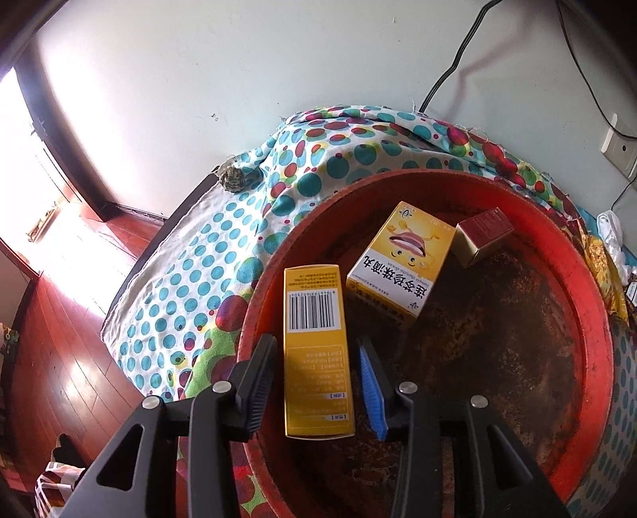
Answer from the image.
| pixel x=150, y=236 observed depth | 111.6 cm. |
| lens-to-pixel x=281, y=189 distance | 27.8 cm. |
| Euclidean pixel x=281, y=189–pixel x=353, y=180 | 9.0 cm. |
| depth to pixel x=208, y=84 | 35.1 cm. |
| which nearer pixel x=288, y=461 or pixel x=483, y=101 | Pixel x=288, y=461. |
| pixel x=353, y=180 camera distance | 23.4 cm. |
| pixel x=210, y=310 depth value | 34.8 cm. |
